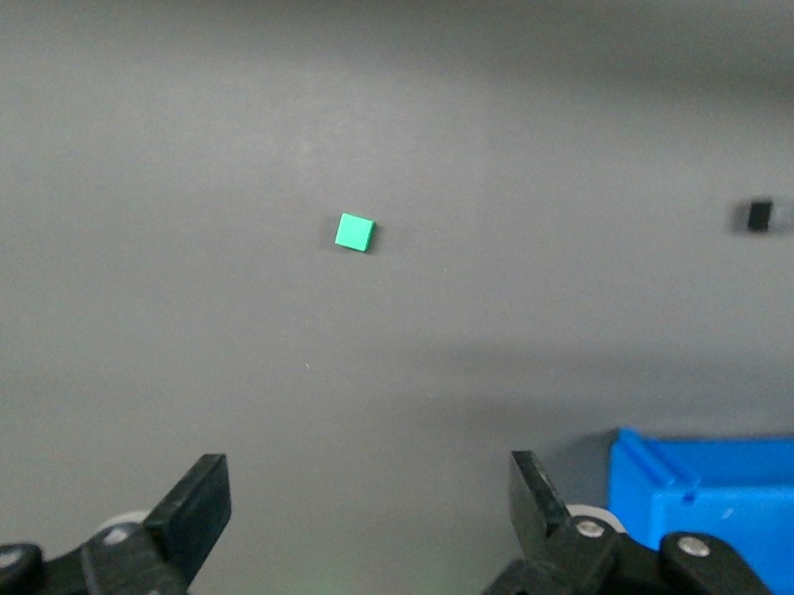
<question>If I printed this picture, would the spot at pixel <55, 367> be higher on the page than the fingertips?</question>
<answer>Yes.</answer>
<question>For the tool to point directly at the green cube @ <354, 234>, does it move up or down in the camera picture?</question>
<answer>In the camera picture, the jaws need to travel toward the green cube @ <354, 234> by going up.</answer>
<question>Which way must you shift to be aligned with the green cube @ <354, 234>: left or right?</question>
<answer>In the photo, the green cube @ <354, 234> is found to the left of the gripper.</answer>
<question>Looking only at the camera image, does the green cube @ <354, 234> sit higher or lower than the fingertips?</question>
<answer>In the camera image, the green cube @ <354, 234> appears higher than the fingertips.</answer>
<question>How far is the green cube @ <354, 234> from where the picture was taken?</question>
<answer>The distance from the camera to the green cube @ <354, 234> is 55.1 centimeters.</answer>
